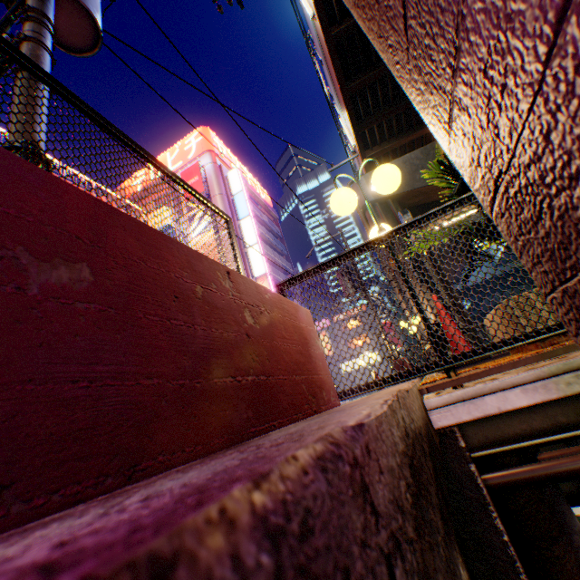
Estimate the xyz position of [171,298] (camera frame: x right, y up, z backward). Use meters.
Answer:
(-0.39, -0.03, -0.96)

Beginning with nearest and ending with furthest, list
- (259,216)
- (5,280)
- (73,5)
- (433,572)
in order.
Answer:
(433,572) → (5,280) → (73,5) → (259,216)

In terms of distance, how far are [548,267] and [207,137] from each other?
125ft

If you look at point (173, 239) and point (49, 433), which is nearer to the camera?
point (49, 433)

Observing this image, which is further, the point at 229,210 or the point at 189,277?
the point at 229,210

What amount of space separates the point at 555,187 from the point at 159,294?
3.93 feet

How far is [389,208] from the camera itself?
13.2m

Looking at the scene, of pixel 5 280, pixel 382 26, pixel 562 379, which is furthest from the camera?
pixel 562 379

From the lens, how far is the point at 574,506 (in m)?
3.01

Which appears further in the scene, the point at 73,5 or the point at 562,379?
the point at 73,5

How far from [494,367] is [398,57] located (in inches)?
80.2

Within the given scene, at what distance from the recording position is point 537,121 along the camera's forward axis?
0.77 metres

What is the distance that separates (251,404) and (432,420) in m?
1.56

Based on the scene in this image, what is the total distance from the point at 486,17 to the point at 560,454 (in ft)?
9.27

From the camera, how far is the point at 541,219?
36.9 inches

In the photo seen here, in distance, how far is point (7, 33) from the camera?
4344 millimetres

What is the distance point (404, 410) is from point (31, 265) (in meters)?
1.06

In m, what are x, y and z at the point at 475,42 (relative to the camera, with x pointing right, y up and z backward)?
(0.55, 0.74, -0.87)

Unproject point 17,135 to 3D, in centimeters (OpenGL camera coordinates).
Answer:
(-191, 108, -203)

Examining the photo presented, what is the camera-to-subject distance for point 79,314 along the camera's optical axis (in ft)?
2.17

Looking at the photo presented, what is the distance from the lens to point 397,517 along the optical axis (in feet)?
1.27

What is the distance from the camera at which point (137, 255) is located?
0.90 metres

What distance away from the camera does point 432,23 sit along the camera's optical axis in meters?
1.04
